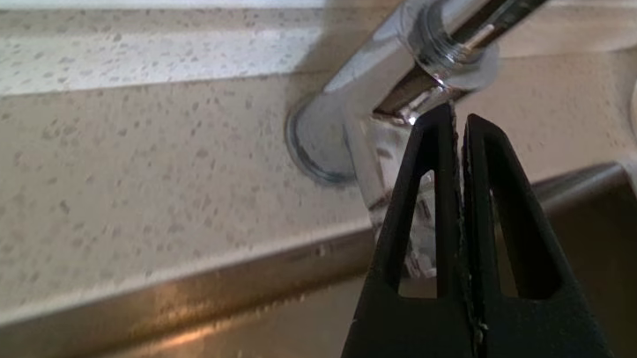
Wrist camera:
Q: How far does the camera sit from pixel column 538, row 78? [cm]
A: It's about 41.3 cm away.
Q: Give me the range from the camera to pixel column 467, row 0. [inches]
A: Pixel column 467, row 0 sits about 8.2 in away.
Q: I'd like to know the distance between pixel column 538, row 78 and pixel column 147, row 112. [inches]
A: ~11.1 in
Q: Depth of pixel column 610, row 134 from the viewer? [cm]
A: Approximately 42.2 cm.
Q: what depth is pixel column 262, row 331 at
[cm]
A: Close to 48.7 cm.
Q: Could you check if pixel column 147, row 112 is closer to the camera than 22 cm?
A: no
